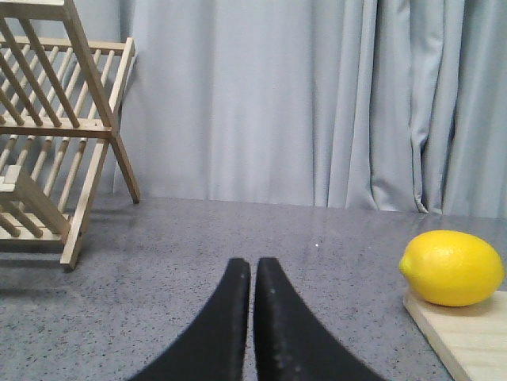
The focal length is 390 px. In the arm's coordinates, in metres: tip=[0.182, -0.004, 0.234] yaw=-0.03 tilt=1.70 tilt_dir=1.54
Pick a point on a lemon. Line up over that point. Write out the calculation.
Lemon: at (451, 267)
Going straight down, the gripper lands: below the picture
Gap right in the picture ≈ 0.169 m
Gap up in the picture ≈ 0.187 m
Picture right, in the arm's axes = (cos(yaw), sin(yaw)) = (cos(-0.03), sin(-0.03)) = (1.000, -0.030)
Picture up, in the arm's axes = (-sin(yaw), cos(yaw)) = (0.030, 1.000)
Move = gap right × picture right + gap up × picture up = 0.169 × (1.000, -0.030) + 0.187 × (0.030, 1.000) = (0.175, 0.182) m
Goal = tip + move = (0.182, -0.004) + (0.175, 0.182) = (0.357, 0.178) m
Distance to move = √(0.175² + 0.182²) = 0.252 m
Lined up before the move (within 0.02 m)? 0.252 ≥ 0.02, so no
